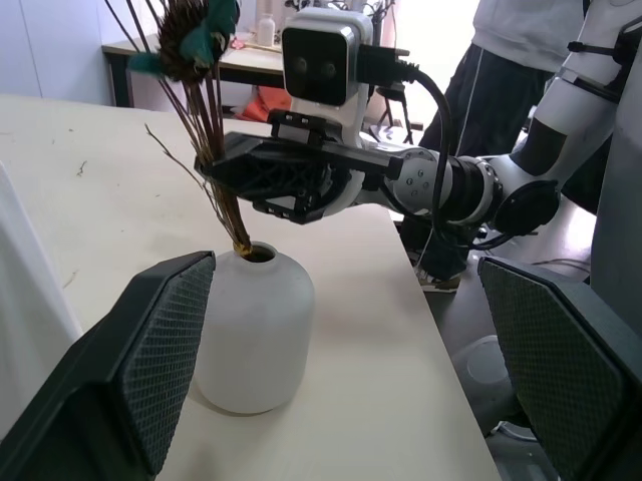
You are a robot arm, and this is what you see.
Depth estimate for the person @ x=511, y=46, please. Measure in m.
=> 0.984m
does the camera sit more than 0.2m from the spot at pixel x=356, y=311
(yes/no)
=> yes
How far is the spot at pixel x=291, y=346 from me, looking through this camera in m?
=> 0.218m
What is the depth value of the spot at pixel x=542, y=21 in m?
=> 0.936m
